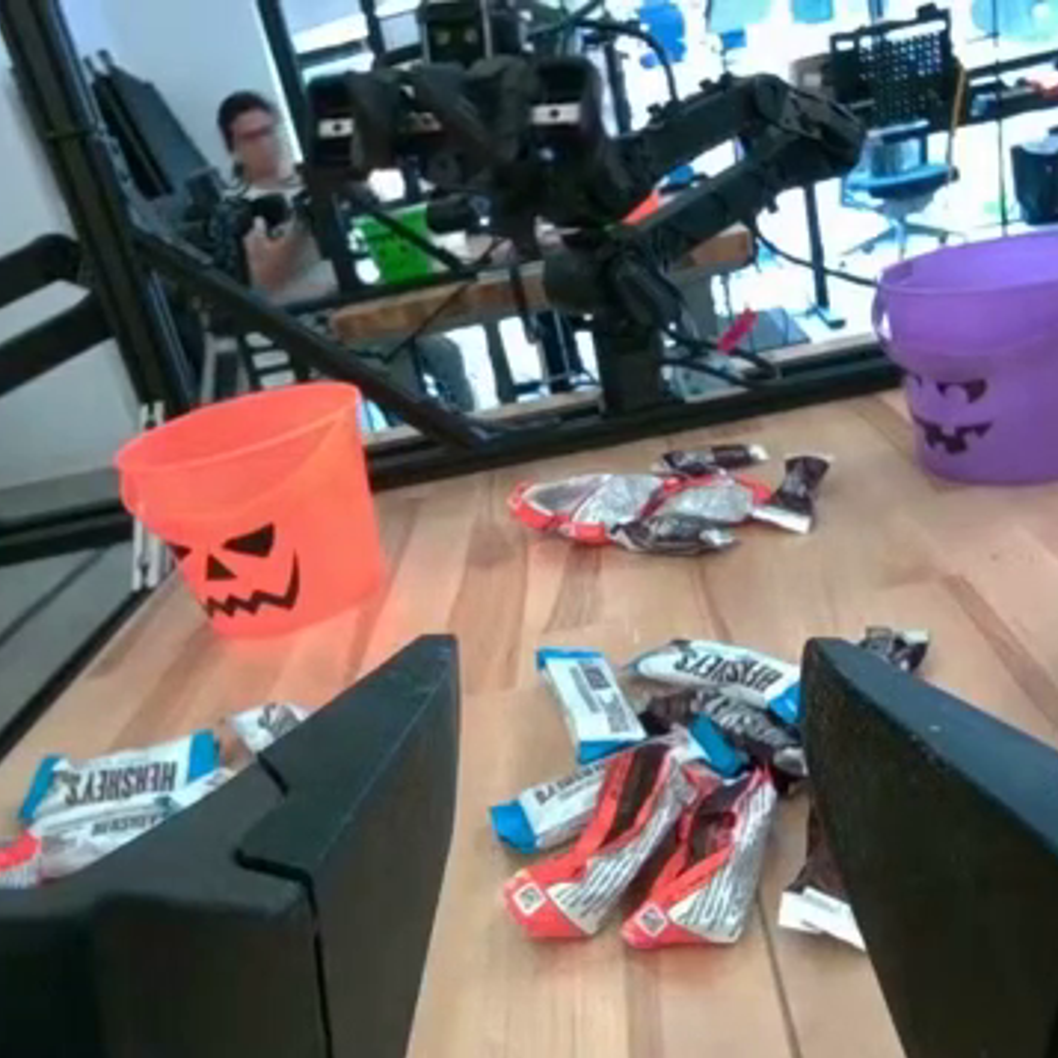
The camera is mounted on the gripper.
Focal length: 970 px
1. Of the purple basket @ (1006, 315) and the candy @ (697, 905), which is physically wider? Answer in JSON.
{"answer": "purple basket"}
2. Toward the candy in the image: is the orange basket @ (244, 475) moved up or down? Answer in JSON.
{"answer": "down"}
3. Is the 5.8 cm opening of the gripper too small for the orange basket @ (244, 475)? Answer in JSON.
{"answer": true}
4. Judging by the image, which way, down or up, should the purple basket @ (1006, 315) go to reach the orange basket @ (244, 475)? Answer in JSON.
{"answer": "down"}
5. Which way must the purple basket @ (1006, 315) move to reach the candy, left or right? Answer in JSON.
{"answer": "left"}
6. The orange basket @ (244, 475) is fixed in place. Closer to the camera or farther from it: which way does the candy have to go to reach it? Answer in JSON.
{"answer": "farther"}
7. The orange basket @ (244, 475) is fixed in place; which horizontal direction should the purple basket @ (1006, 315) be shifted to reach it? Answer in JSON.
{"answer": "left"}
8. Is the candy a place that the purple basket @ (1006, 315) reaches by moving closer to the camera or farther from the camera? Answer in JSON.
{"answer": "closer"}
